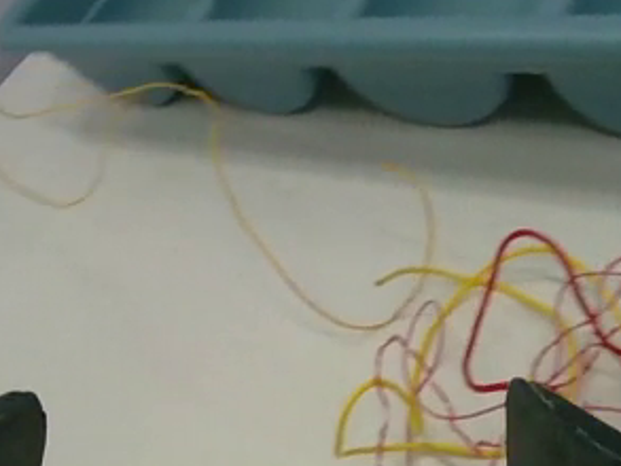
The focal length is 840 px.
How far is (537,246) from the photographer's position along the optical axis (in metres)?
0.385

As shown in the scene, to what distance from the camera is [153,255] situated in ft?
1.657

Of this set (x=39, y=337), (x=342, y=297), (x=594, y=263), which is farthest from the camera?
(x=39, y=337)

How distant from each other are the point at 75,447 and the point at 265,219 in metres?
0.163

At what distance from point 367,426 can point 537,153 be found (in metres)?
0.161

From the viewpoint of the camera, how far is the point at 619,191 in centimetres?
38.4

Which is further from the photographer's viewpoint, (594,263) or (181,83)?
(181,83)

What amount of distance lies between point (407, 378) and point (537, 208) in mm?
103

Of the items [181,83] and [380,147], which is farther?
[181,83]

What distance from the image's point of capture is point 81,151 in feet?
2.017

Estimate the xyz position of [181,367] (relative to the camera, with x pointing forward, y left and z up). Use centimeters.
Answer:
(43.9, 6.8, -7.2)

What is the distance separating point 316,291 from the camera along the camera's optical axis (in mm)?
429

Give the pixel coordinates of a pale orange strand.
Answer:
[255, 238]

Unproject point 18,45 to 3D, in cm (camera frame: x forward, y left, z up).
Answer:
(55.8, 19.3, 12.3)

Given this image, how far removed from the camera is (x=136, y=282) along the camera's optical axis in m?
0.497

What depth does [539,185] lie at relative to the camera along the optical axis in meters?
0.408

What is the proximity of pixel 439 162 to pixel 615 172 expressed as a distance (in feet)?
0.301

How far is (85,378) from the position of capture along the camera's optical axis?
466 mm
